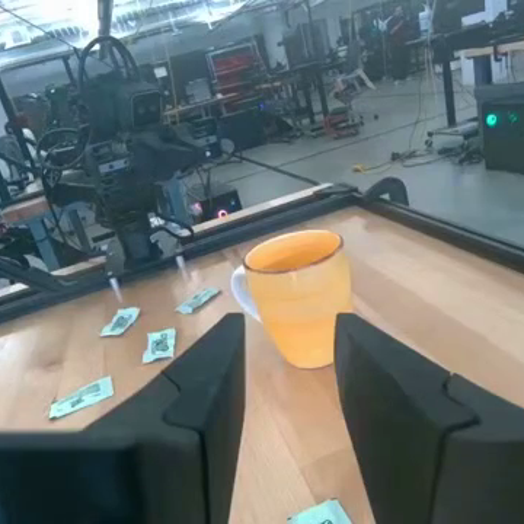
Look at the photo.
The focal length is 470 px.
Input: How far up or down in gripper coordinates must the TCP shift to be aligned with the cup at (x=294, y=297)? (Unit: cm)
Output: down 10.3 centimetres
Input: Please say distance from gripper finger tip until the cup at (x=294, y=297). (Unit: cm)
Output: 26.8 centimetres
